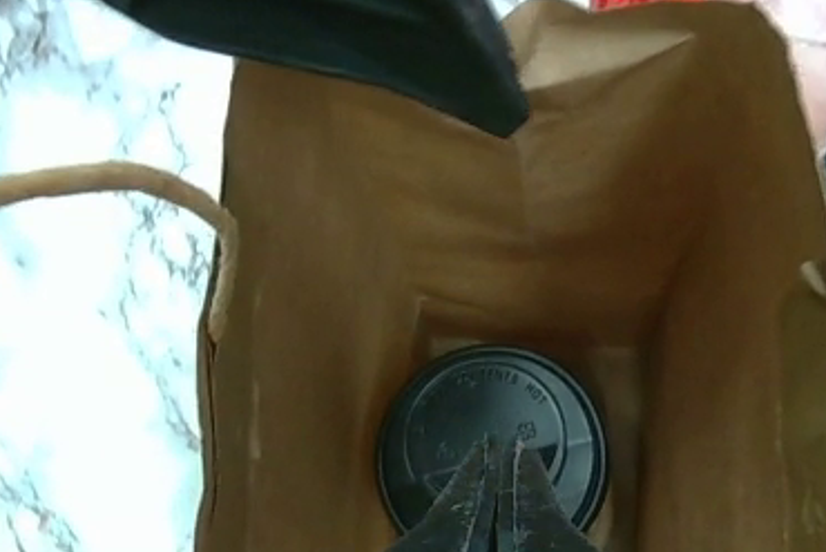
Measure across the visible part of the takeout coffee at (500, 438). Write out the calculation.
True size ≈ 8.5 cm
Endpoints: (380, 438), (603, 438)
Size in pixels = 603 − 380 = 223 px
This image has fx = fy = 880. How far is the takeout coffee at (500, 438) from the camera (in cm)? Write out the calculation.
Distance = focal length × true size ÷ size in pixels = 880 × 8.5 ÷ 223 = 33.5 cm
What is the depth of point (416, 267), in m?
0.336
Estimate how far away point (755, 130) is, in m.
0.205
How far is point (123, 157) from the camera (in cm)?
49.5
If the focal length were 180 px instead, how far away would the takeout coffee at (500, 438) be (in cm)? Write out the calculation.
Distance = focal length × true size ÷ size in pixels = 180 × 8.5 ÷ 223 = 6.9 cm
